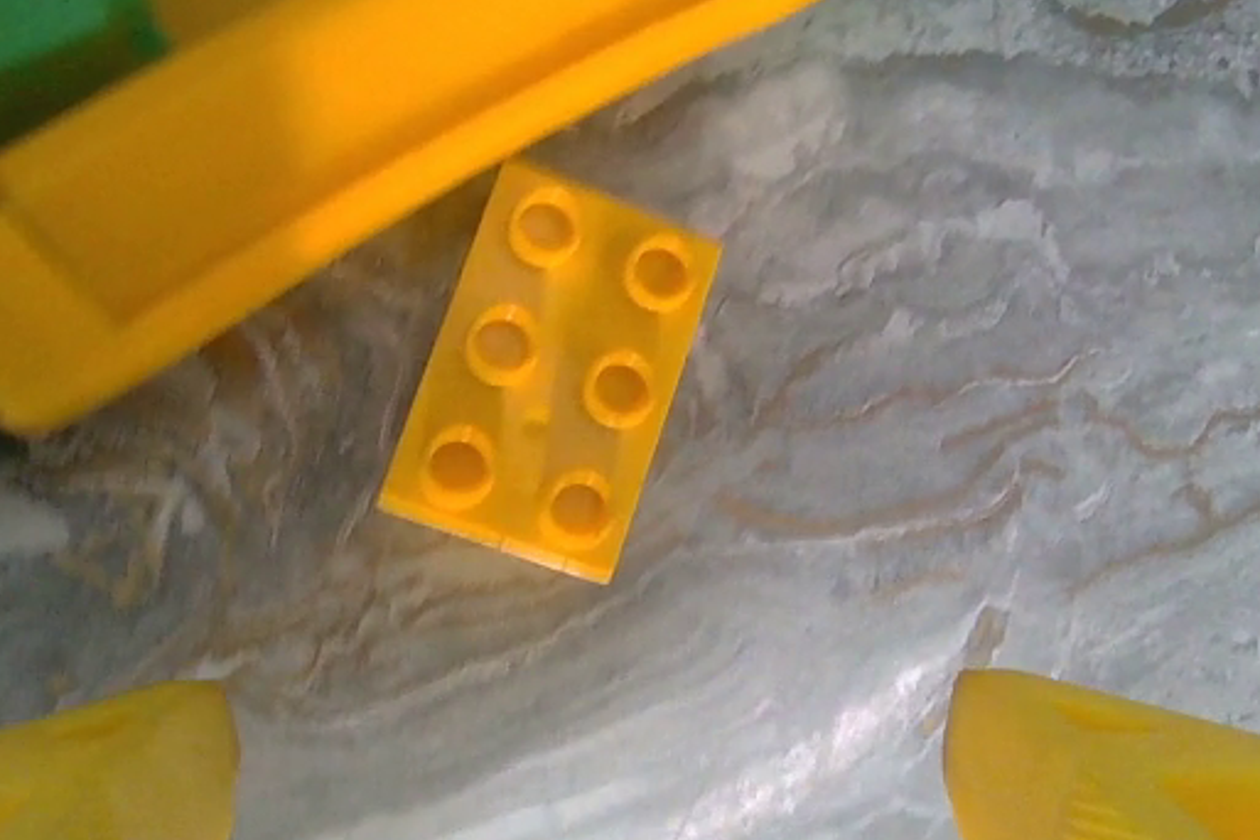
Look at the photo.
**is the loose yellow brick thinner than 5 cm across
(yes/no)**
Yes

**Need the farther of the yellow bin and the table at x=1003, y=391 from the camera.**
table

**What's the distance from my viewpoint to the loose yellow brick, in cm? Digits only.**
12.4

